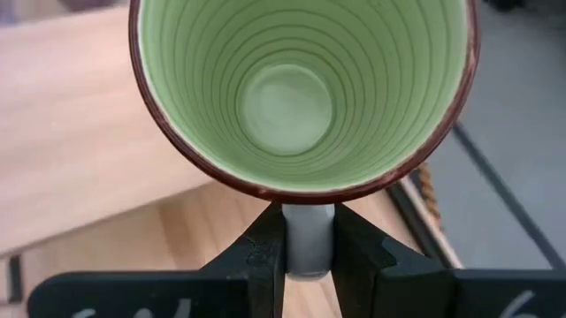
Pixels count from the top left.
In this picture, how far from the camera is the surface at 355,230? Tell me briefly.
7.8 centimetres, roughly.
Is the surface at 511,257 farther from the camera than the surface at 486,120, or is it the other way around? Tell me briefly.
That's the surface at 486,120.
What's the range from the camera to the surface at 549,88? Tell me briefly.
Around 161.0 centimetres.
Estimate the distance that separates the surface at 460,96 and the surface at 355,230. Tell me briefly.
4.4 centimetres or so.
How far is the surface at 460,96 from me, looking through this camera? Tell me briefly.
Maybe 7.4 centimetres.
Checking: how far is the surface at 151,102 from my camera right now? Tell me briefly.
Approximately 7.2 centimetres.
